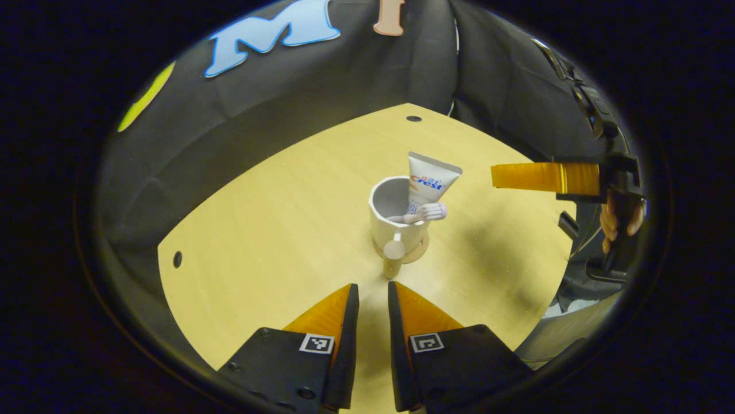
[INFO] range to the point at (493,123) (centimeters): 59.5
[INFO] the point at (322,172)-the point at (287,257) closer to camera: point at (287,257)
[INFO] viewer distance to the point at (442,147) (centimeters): 46.4
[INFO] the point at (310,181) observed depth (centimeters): 41.1
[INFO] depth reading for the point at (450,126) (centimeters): 52.9
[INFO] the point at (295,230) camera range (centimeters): 33.7
